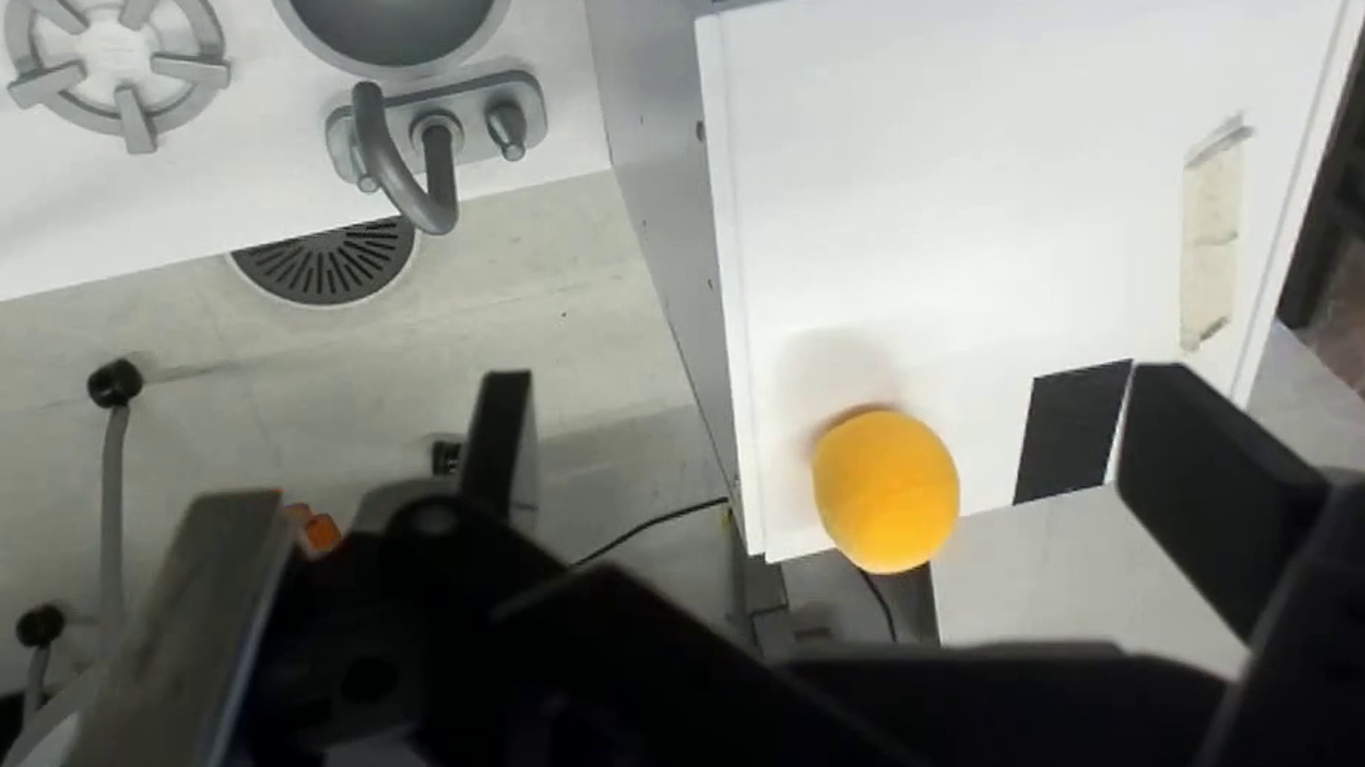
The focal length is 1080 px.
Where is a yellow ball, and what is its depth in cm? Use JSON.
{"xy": [885, 492], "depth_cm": 45.7}
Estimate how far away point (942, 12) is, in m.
0.38
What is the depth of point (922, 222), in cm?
43.8
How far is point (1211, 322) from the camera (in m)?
0.50
